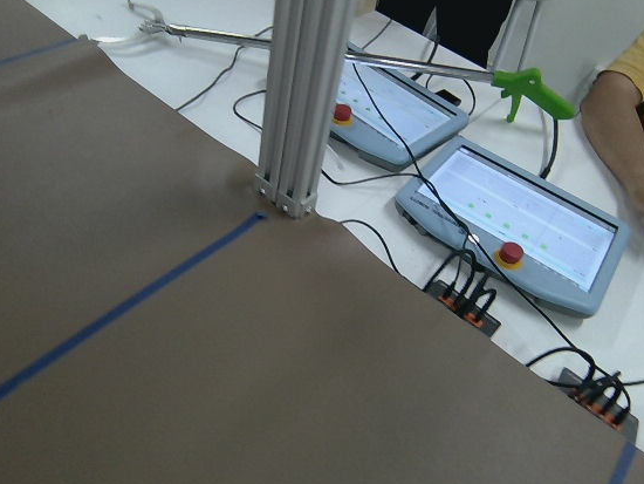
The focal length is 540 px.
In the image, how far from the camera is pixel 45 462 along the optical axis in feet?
1.250

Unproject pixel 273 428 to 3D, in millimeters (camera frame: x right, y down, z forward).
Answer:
(-38, 146, 424)

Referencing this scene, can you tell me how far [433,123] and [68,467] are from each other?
0.717 metres

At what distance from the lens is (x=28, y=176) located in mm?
562

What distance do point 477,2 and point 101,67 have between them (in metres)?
1.057

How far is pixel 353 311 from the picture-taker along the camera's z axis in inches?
20.22

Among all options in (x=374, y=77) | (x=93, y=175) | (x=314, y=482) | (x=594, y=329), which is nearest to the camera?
(x=314, y=482)

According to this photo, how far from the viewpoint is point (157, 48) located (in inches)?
37.68

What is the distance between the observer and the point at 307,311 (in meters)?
0.505

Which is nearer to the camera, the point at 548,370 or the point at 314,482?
the point at 314,482

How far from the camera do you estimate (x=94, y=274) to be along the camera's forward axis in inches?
19.44

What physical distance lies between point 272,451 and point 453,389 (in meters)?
0.168

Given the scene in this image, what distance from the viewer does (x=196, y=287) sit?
50.2cm

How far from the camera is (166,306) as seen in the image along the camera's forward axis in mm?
483

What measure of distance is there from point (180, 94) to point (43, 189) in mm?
379

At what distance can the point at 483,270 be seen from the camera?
2.326 feet

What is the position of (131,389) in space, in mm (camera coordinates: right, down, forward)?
(-149, 116, 427)

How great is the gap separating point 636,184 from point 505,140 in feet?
0.726

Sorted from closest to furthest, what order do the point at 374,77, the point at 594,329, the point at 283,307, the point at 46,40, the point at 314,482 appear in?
the point at 314,482
the point at 283,307
the point at 594,329
the point at 46,40
the point at 374,77

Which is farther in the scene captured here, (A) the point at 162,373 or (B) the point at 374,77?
(B) the point at 374,77

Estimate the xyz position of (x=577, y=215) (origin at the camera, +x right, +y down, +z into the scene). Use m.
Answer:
(0.378, -0.040, 0.793)

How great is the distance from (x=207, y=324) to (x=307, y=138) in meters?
0.192
